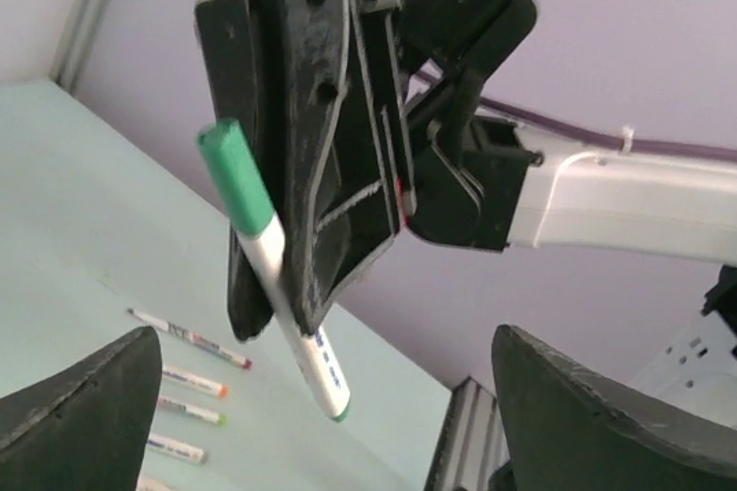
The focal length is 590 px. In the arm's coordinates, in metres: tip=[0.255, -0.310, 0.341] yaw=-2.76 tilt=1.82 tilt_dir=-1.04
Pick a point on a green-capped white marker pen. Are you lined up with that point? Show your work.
Green-capped white marker pen: at (224, 148)
Spot straight below the gripper: below the image
Error right in the image ≈ -0.042 m
Error up in the image ≈ 0.027 m
Image right, in the arm's axes = (cos(yaw), sin(yaw)) = (cos(-2.76), sin(-2.76)) = (-0.928, -0.372)
Image up, in the arm's axes = (-sin(yaw), cos(yaw)) = (0.372, -0.928)
Move = error right × image right + error up × image up = -0.042 × (-0.928, -0.372) + 0.027 × (0.372, -0.928) = (0.049, -0.009) m
New position = tip + move = (0.255, -0.310) + (0.049, -0.009) = (0.304, -0.319) m
Length of the move = √(0.049² + (-0.009)²) = 0.050 m
Lined up (within 0.02 m)? 0.050 ≥ 0.02, so no
